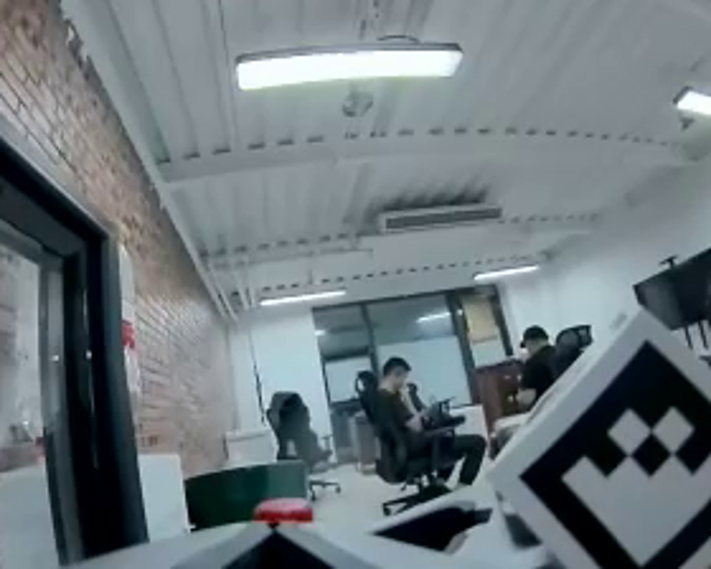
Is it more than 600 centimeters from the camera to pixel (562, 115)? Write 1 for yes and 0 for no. 0
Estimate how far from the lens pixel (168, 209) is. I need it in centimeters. approx. 255.7 centimeters
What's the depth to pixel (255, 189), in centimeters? approx. 325.8 centimeters
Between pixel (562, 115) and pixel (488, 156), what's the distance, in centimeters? approx. 79.8 centimeters
